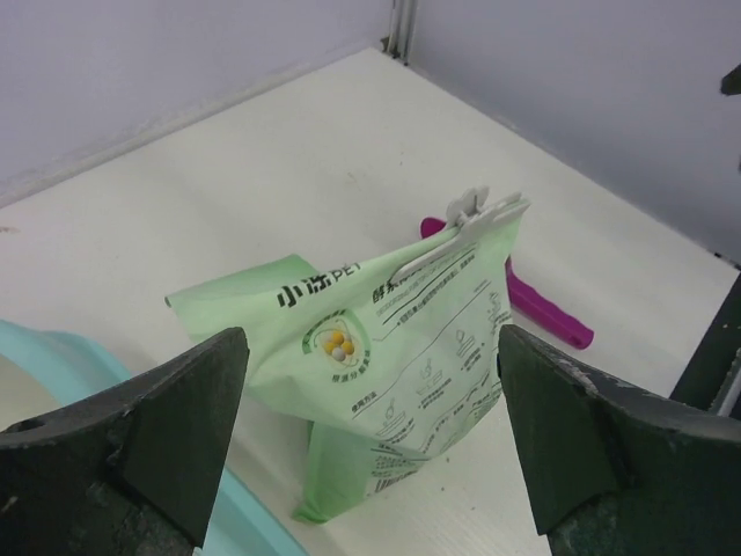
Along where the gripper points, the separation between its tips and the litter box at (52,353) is 74 millimeters.
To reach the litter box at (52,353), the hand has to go left.
